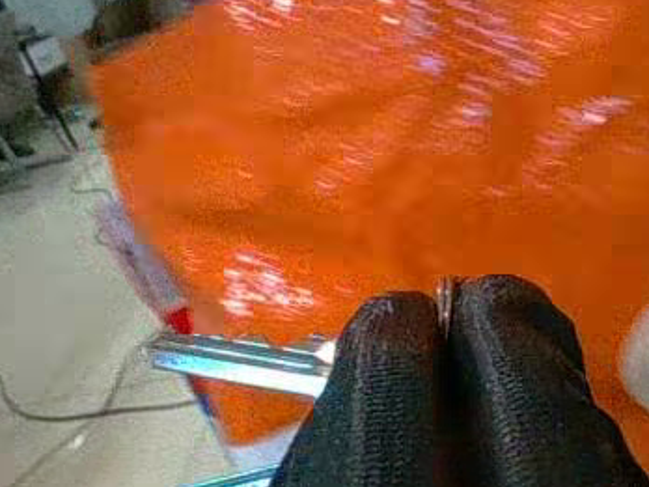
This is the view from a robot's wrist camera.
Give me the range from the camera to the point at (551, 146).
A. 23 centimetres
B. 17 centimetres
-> B
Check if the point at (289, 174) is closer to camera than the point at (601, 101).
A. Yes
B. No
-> B
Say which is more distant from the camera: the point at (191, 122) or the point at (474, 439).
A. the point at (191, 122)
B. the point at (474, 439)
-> A
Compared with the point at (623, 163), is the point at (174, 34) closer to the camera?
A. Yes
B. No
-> B
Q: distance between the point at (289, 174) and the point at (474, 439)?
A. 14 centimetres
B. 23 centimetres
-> A
